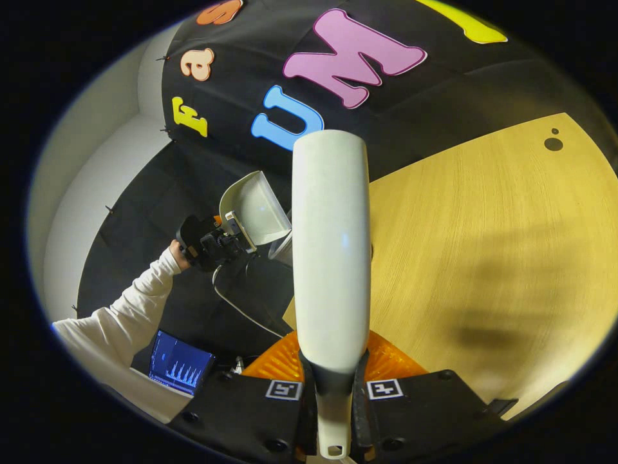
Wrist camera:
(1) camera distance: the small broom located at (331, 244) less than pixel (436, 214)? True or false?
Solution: True.
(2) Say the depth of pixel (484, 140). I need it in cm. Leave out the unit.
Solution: 37.8
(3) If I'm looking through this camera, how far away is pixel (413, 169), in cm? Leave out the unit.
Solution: 63.0
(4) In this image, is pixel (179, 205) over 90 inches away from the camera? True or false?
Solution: False.
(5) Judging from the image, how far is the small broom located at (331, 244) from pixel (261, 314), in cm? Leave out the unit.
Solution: 119.6
